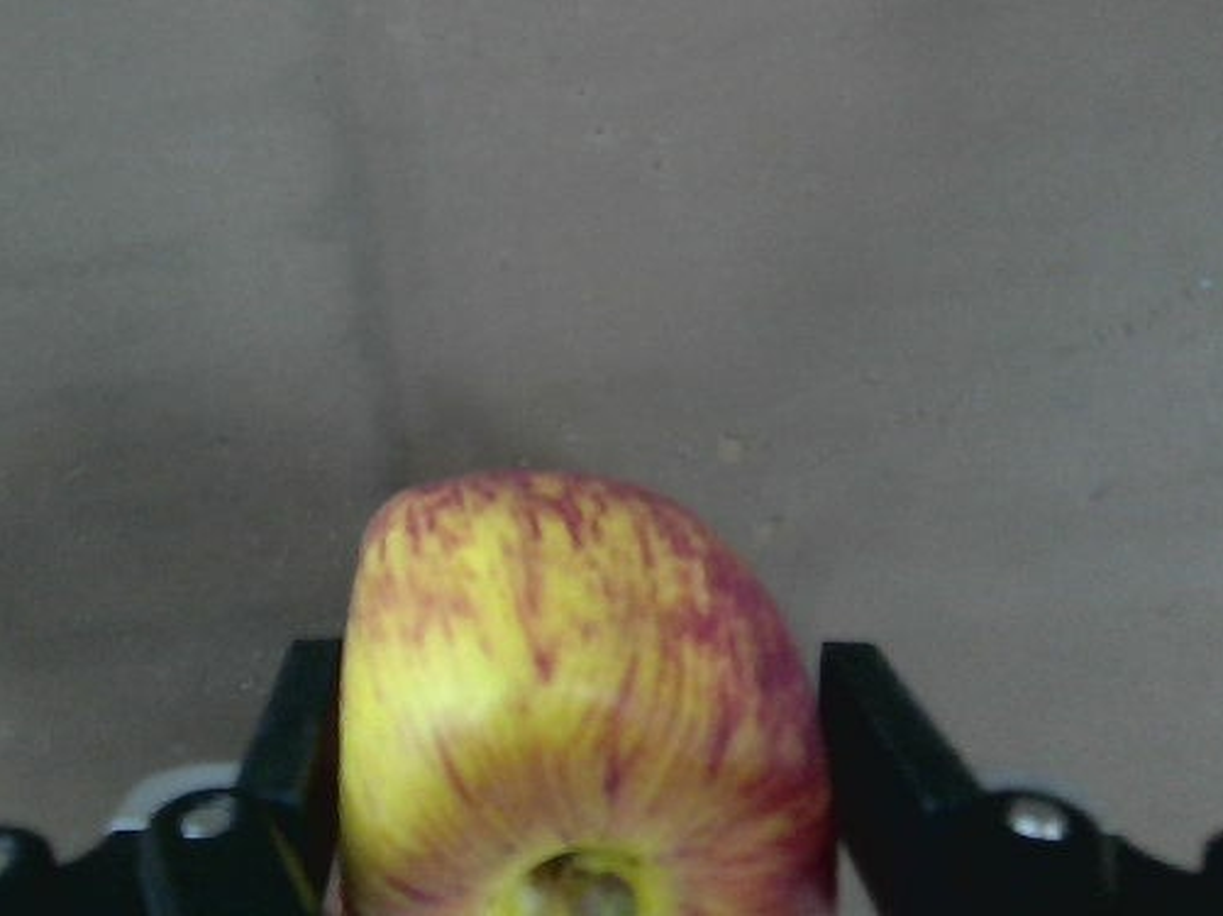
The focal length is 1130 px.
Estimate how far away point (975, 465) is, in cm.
16.8
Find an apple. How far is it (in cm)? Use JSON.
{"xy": [579, 734], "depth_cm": 11.5}
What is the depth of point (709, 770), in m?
0.116
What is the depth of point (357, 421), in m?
0.167
